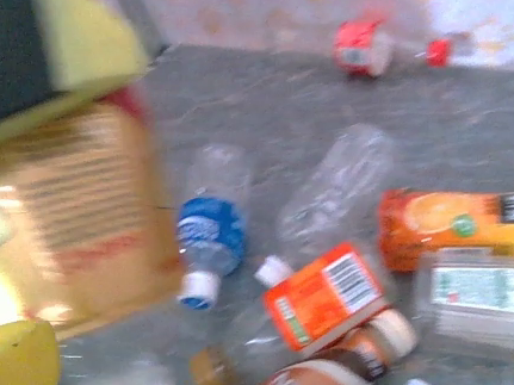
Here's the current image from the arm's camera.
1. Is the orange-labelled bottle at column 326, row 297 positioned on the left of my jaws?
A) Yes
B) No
B)
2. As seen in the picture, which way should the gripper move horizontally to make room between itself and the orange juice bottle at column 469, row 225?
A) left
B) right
A)
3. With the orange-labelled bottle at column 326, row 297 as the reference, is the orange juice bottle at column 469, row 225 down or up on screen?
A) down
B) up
B)
